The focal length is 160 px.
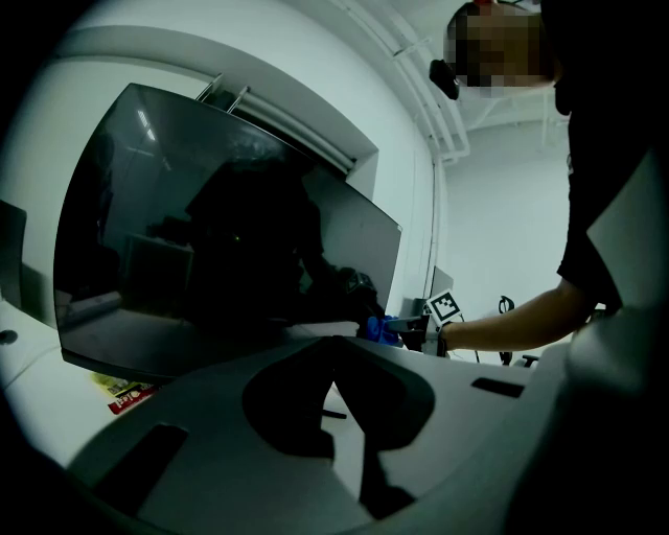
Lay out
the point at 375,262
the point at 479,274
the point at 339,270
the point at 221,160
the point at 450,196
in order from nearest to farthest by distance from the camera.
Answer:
the point at 221,160 → the point at 339,270 → the point at 375,262 → the point at 479,274 → the point at 450,196

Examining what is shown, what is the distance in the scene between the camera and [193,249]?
0.143 m

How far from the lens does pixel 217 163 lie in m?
0.147

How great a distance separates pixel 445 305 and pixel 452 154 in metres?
2.079

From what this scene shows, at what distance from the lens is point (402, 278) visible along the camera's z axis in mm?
1034

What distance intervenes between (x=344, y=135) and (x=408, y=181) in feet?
1.985

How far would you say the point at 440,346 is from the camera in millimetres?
290

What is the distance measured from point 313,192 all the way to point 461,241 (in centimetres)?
194.2

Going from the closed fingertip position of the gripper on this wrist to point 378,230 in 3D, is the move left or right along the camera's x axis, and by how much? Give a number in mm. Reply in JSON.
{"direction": "right", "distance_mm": 99}

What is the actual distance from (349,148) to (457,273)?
64.97 inches

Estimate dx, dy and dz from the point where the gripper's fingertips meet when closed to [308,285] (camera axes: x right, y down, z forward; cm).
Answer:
(-4.6, -1.5, 13.6)

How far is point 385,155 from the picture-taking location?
805 millimetres

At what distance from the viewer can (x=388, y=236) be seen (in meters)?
0.381

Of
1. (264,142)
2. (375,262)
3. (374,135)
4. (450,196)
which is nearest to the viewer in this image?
(264,142)

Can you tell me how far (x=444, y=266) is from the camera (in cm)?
156.5

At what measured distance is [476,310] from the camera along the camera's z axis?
127.2cm

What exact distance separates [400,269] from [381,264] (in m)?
0.716

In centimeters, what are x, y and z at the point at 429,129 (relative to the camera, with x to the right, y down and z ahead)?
(108.0, -149.2, 128.3)

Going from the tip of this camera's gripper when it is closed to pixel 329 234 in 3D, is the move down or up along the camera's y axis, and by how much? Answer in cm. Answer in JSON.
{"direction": "up", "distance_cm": 10.0}

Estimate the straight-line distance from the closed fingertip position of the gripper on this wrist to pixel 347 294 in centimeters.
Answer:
19.5

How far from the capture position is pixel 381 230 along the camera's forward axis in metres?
0.358

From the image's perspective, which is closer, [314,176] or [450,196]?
[314,176]

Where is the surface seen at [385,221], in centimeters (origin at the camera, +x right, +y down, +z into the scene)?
(12.8, -9.9, 36.7)

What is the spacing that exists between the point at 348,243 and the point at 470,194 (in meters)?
2.121

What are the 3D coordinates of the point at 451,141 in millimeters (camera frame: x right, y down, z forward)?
(1336, -1360, 1262)

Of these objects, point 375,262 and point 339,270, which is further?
point 375,262

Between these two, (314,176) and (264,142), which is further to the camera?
(314,176)
